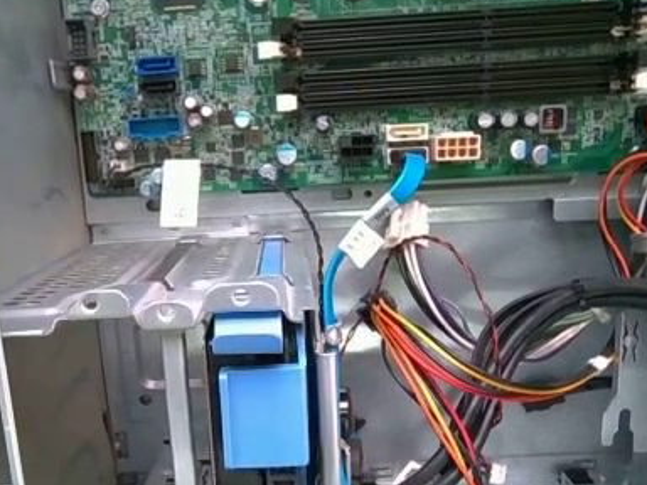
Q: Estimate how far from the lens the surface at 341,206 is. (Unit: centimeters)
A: 30.4
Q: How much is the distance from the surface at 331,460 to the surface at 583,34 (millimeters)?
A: 206
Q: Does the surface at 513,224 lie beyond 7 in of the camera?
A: yes
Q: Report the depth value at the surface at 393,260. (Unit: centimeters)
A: 30.4
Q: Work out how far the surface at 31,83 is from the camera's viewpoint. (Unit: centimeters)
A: 24.1
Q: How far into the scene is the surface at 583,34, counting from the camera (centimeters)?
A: 28.4
